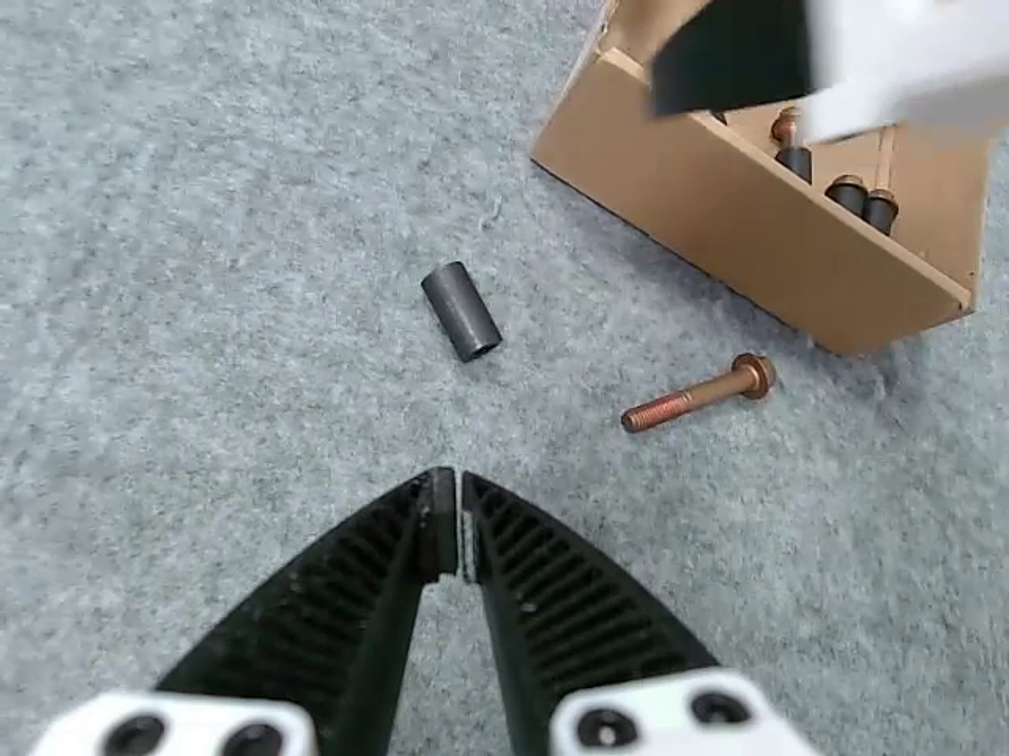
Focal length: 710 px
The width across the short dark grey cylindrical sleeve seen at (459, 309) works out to 1.6 centimetres.
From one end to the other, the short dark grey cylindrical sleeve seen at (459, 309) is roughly 3.6 centimetres.
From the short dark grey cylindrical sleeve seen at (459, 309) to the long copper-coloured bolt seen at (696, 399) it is 10.0 centimetres.
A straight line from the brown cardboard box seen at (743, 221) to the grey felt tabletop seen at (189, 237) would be 20.3 centimetres long.
